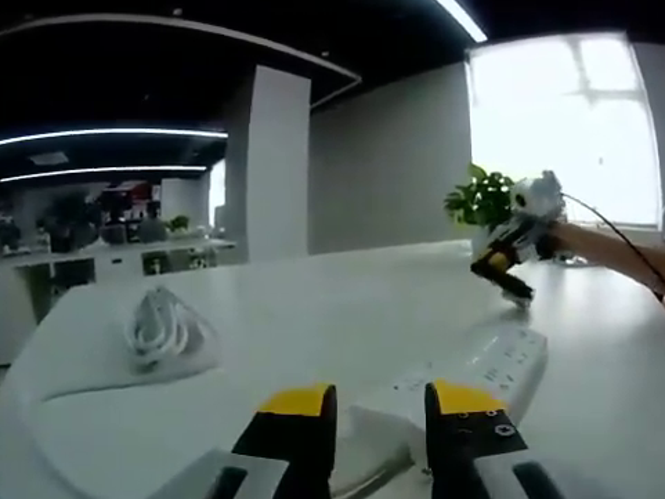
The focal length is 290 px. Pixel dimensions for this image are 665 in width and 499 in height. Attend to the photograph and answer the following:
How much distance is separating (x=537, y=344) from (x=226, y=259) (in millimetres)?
3064

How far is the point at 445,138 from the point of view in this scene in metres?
2.43

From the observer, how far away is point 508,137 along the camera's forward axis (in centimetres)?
200.5

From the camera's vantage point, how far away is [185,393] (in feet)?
0.70

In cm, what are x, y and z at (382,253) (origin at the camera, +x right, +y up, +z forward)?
(20.7, -1.8, 120.8)

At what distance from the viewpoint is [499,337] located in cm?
24.1

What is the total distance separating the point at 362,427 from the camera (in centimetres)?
16.7

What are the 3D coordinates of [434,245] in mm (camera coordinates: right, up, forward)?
(534, 22, 1464)

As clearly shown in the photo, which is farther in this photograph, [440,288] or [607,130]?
[607,130]

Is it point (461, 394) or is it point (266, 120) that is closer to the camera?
point (461, 394)

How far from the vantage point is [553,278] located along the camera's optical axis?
573 millimetres

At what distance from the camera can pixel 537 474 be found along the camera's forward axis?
4.1 cm

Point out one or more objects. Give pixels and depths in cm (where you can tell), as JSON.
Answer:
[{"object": "potted plant", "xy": [483, 195], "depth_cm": 96.2}, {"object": "white desk", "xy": [331, 303], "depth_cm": 50.1}, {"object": "white power strip", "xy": [477, 369], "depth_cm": 19.2}, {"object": "coiled white cable", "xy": [163, 324]}]

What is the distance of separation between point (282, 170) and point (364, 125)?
3.663ft

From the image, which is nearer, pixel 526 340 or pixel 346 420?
pixel 346 420

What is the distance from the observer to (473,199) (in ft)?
3.28

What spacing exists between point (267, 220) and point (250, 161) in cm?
58.0

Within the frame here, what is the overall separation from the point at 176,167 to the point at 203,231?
1.76 metres
